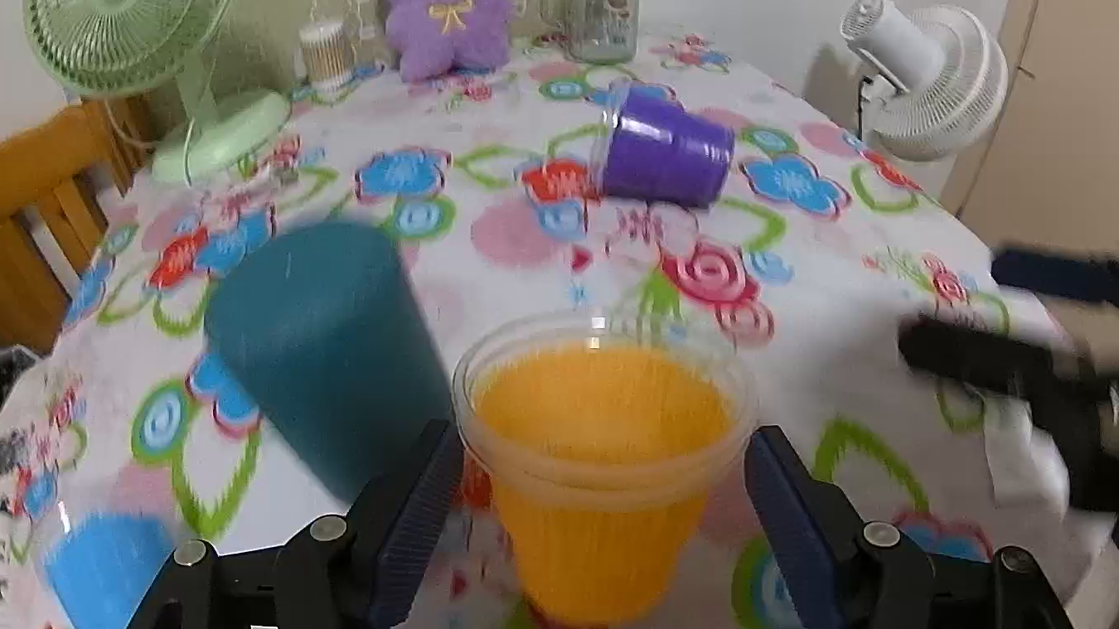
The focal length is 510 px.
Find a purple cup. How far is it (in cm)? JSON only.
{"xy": [657, 152], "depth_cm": 28.3}
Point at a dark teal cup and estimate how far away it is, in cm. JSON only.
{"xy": [316, 324], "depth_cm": 11.0}
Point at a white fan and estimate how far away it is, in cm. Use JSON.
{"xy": [947, 70], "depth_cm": 57.4}
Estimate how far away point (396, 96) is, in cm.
44.9
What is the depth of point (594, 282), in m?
0.268
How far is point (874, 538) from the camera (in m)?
0.069
